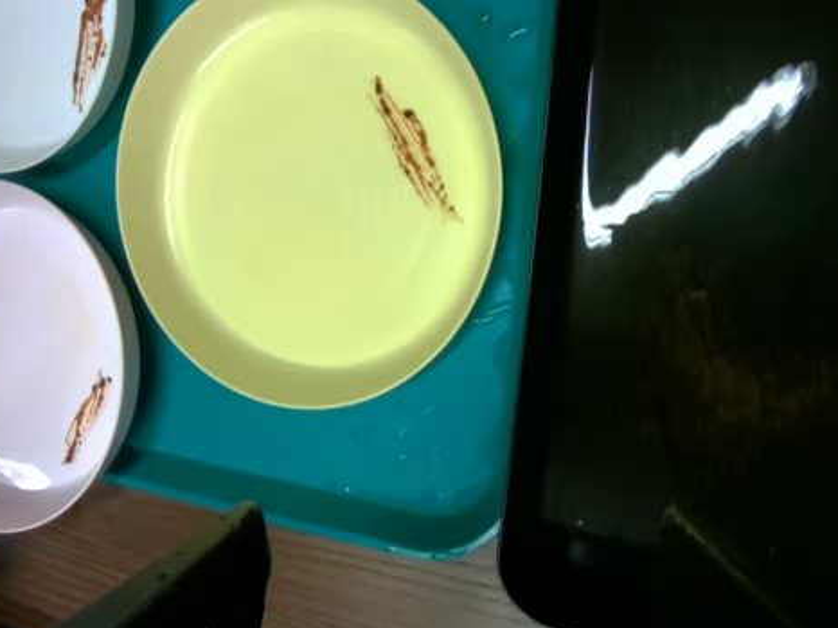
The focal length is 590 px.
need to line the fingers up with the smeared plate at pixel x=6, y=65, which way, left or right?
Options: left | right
left
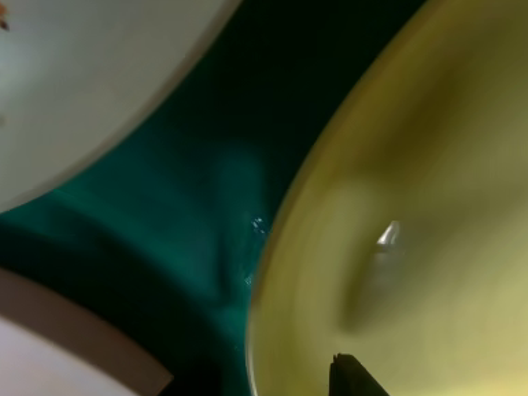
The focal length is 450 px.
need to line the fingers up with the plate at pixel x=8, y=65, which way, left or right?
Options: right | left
left
